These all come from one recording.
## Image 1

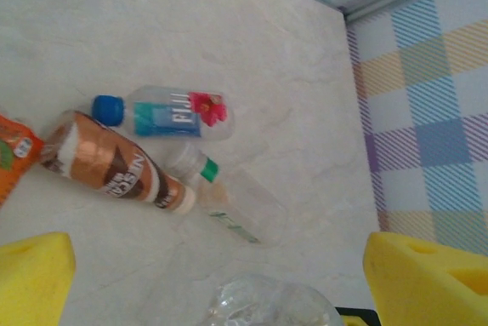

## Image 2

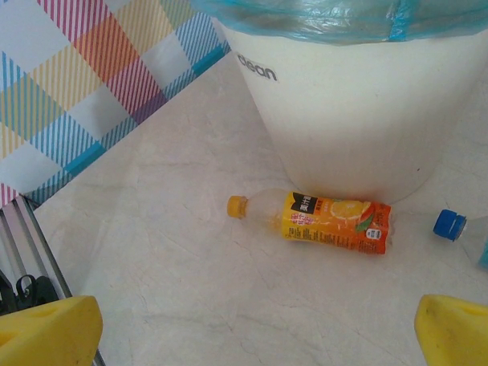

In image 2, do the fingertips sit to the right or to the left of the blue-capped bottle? Left
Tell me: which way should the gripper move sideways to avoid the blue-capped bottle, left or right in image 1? Right
